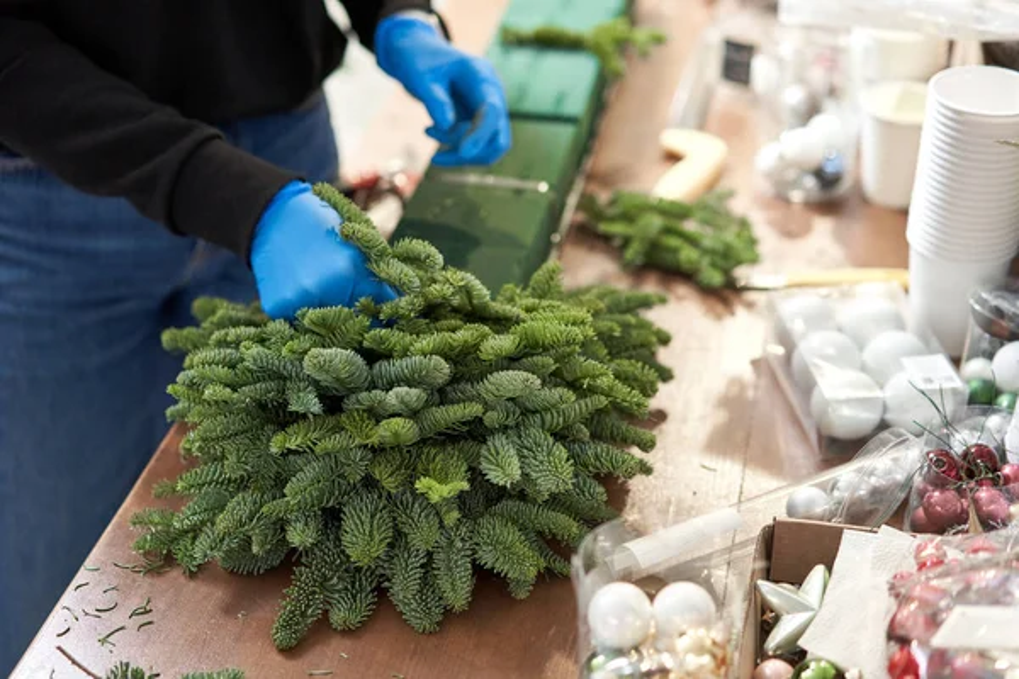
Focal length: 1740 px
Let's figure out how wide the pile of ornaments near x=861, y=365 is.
around 0.17m

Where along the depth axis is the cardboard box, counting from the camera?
around 1.29m

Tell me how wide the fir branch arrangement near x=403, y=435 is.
around 0.43m

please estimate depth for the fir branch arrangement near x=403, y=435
around 1.32m

